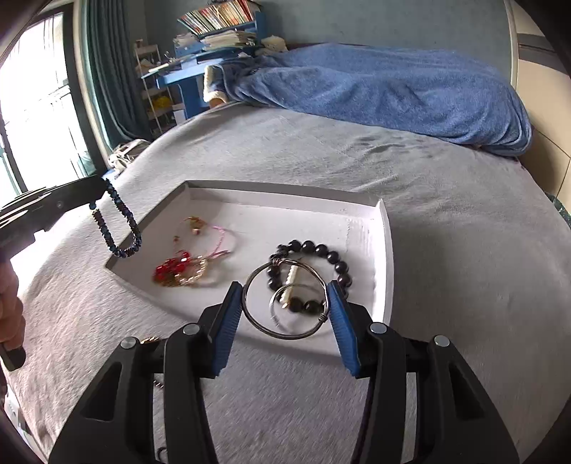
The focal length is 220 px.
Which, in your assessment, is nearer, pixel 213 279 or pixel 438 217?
pixel 213 279

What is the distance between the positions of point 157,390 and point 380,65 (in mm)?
1104

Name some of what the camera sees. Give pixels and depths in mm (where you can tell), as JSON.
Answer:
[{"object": "pink cord", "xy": [222, 233]}, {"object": "dark blue beaded bracelet", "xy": [121, 228]}, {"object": "smaller silver ring", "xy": [275, 307]}, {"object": "white tray", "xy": [387, 250], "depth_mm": 189}, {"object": "large wire bangle", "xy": [250, 314]}, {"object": "grey cover", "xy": [446, 214], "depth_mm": 273}]

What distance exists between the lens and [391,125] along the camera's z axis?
0.624 metres

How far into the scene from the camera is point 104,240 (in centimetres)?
28.1

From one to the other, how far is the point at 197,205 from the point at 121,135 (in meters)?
1.757

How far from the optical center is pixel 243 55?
2.992ft

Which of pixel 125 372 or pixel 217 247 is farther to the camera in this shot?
pixel 217 247

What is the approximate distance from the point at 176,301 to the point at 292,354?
0.420ft

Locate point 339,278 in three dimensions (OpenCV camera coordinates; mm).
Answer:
(53, 41, 198)

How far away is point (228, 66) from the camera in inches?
29.39

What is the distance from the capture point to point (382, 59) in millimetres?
643

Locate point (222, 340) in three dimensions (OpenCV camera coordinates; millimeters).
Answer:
(-24, 42, 77)

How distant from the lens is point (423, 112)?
549mm

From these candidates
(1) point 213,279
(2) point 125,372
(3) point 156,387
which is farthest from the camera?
(1) point 213,279

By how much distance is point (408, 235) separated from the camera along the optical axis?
24.8cm

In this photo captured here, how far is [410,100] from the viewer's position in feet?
1.848

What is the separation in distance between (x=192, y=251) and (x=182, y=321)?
9.2cm
